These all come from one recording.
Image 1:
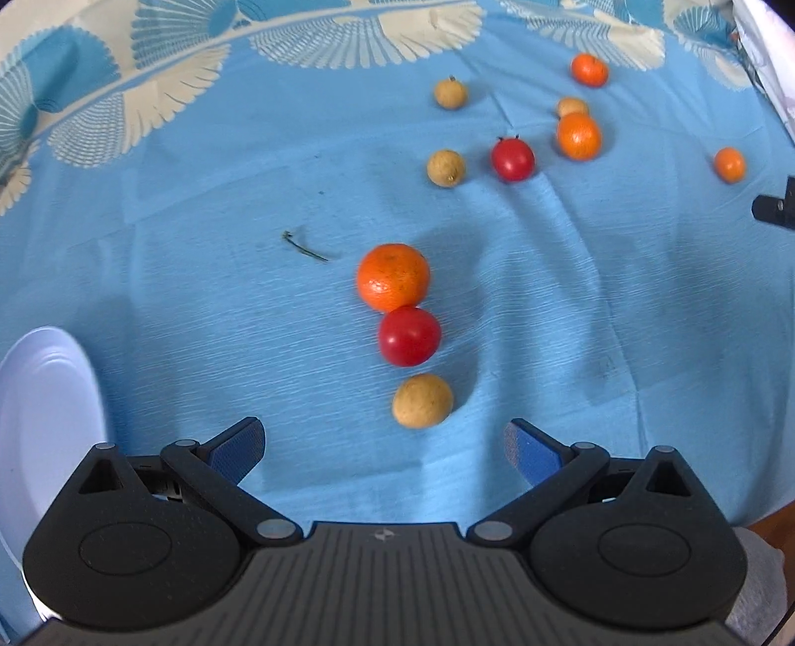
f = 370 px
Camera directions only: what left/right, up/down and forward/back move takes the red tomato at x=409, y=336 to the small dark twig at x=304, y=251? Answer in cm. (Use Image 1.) left 5.9 centimeters, up 5.0 centimeters, forward 4.1 centimeters
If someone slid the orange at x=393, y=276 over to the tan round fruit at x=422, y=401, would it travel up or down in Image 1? down
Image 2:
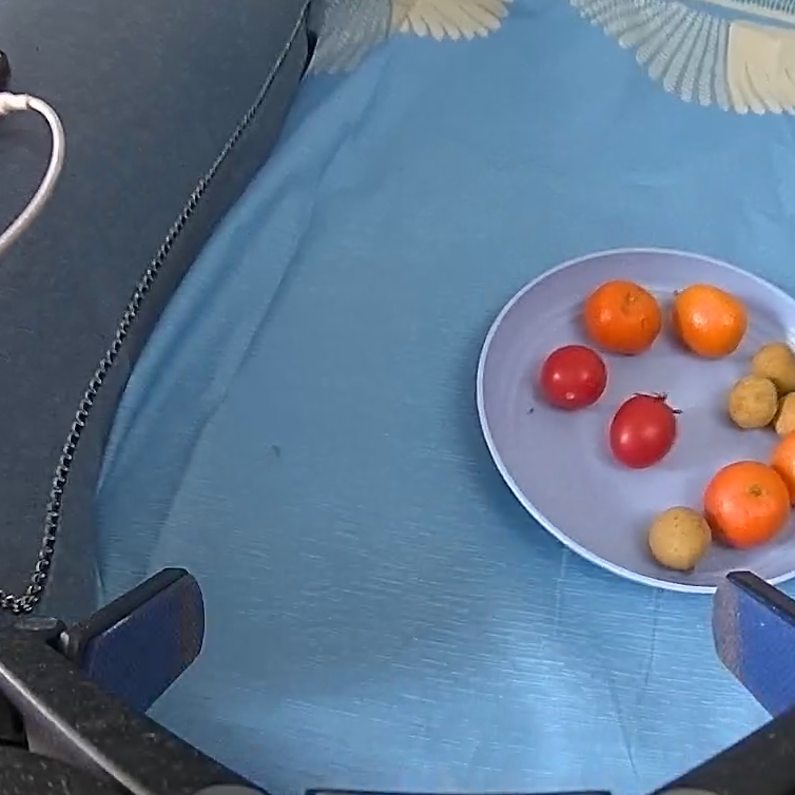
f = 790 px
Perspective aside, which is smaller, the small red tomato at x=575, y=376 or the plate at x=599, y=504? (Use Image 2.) the small red tomato
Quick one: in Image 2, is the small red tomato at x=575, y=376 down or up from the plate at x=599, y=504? up
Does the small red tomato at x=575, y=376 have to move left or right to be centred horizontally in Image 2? left
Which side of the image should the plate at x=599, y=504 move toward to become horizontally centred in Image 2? left
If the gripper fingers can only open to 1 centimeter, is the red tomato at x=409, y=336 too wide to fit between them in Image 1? yep
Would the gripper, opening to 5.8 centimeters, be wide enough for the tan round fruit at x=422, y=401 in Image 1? yep
